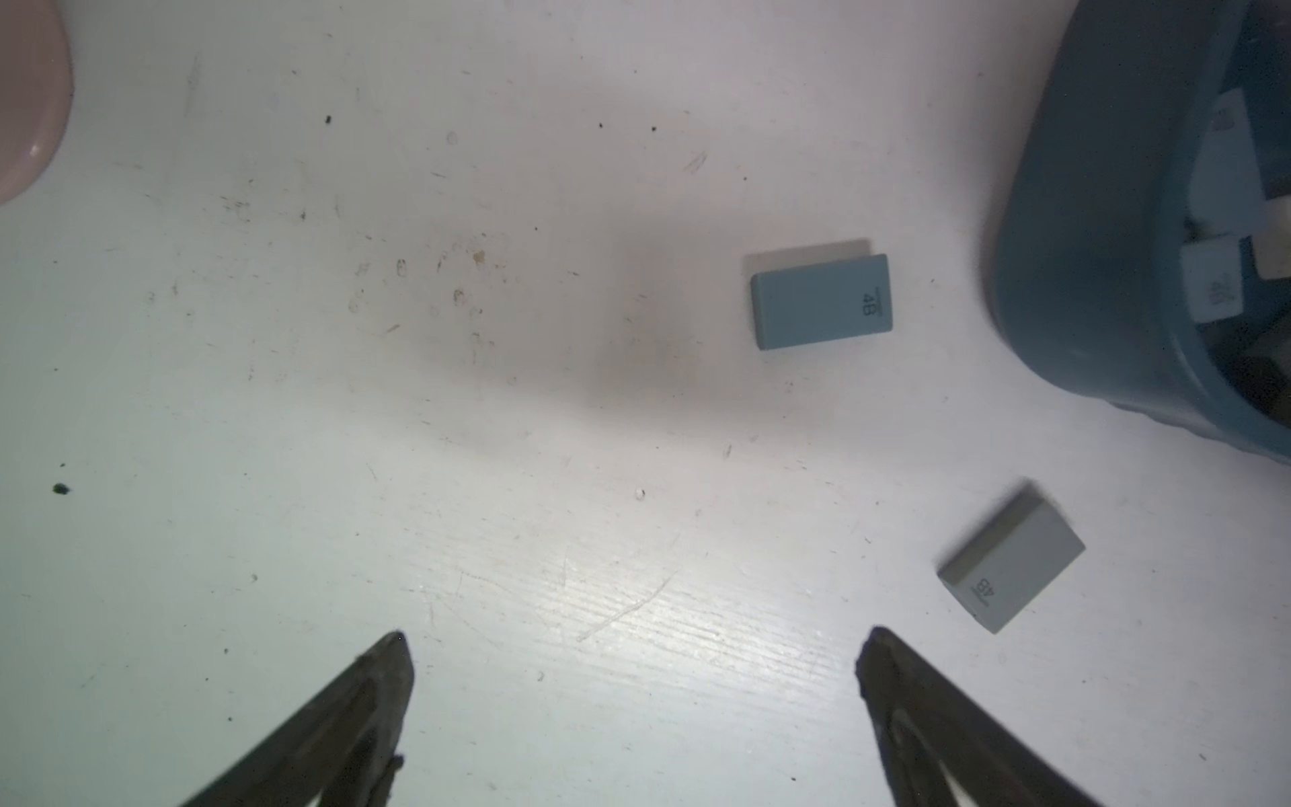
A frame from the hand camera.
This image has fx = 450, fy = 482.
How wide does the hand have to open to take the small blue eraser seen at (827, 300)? 0.024 m
